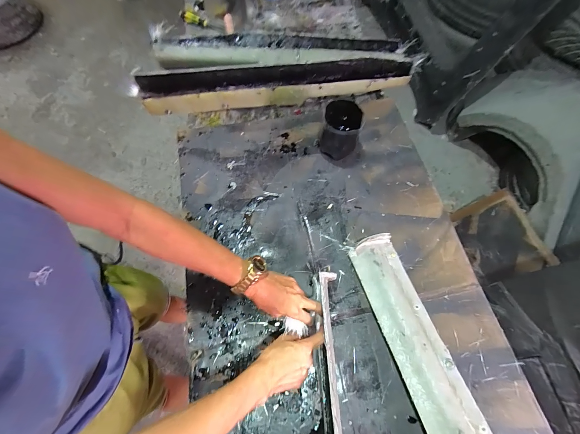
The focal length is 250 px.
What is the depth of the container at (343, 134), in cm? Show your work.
Endpoints: (347, 100), (335, 160)
Real size ~ 16.2 cm
Size in the image = sqrt((347 - 335)**2 + (160 - 100)**2) = 61 px
Distance from the camera = focal length * real size / size in the image = 250 * 16.2 / 61 = 66.4 cm
